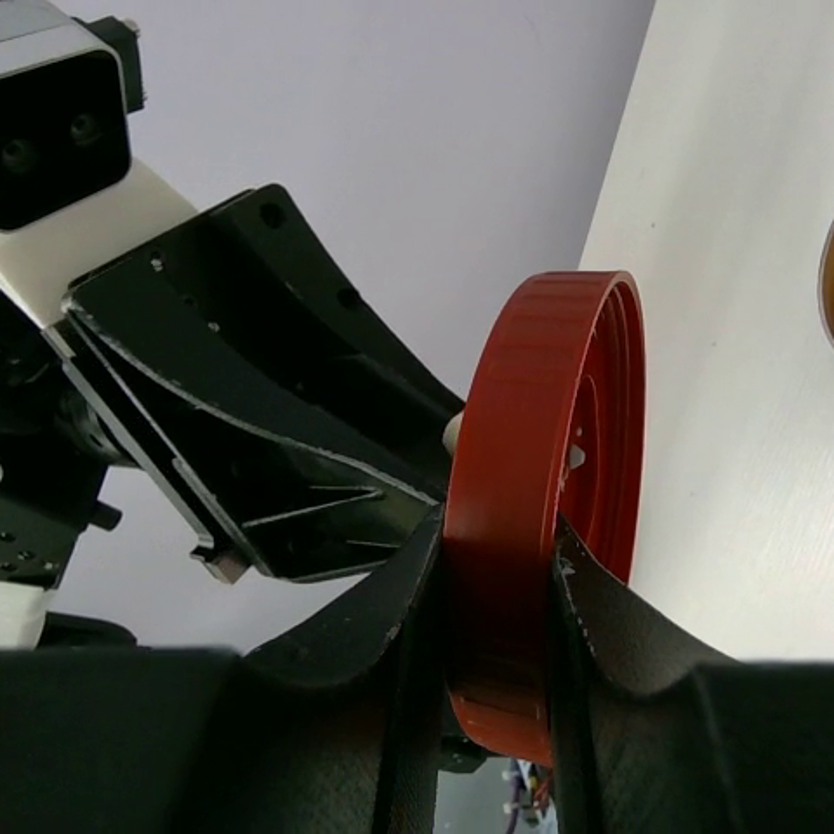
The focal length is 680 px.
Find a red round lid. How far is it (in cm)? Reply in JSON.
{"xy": [555, 416], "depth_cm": 11.7}
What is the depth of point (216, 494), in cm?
18.7
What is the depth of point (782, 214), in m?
0.422
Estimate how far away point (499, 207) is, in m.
0.733
